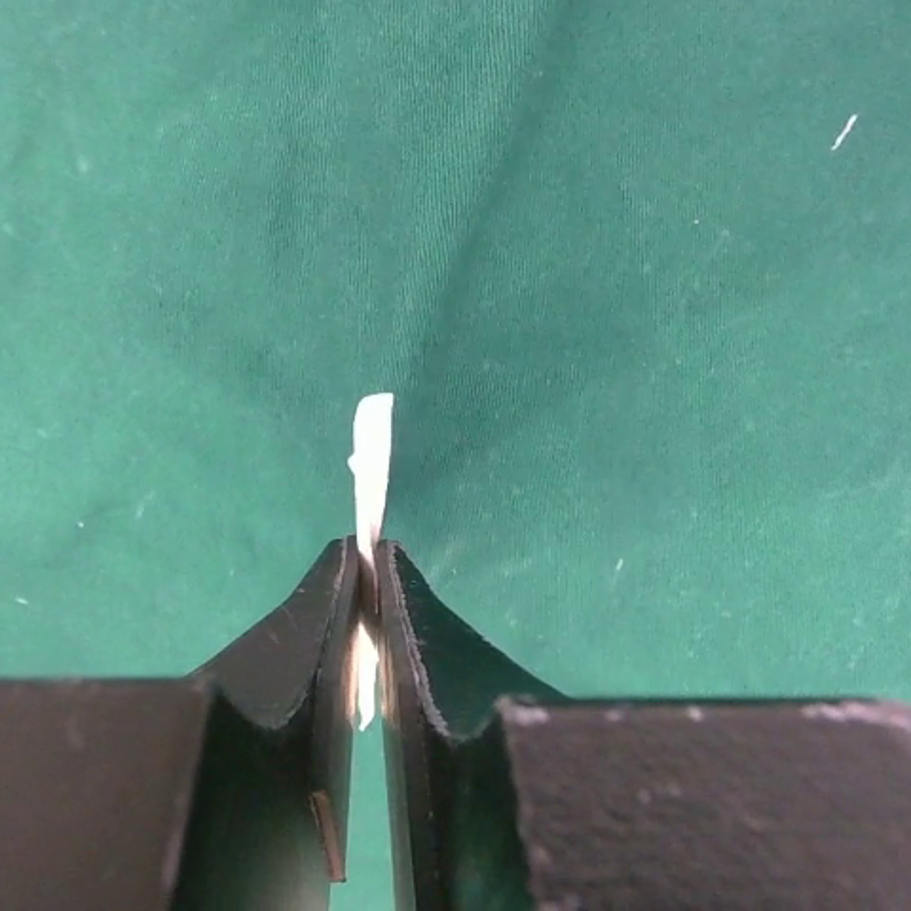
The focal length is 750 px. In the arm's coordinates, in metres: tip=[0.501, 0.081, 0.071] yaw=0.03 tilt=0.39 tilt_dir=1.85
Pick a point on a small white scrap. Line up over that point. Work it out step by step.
Small white scrap: at (371, 426)
Where the gripper would land: (388, 433)
Error right in the picture ≈ -0.004 m
Error up in the picture ≈ 0.004 m
Picture right, in the arm's axes = (cos(yaw), sin(yaw)) = (cos(0.03), sin(0.03)) = (1.000, 0.030)
Picture up, in the arm's axes = (-sin(yaw), cos(yaw)) = (-0.030, 1.000)
Move = error right * picture right + error up * picture up = -0.004 * (1.000, 0.030) + 0.004 * (-0.030, 1.000) = (-0.004, 0.004) m
New position = tip + move = (0.501, 0.081) + (-0.004, 0.004) = (0.497, 0.085) m
Distance to move = sqrt((-0.004)^2 + 0.004^2) = 0.006 m
Lined up to begin with (within 0.02 m)? 0.006 < 0.02, so yes
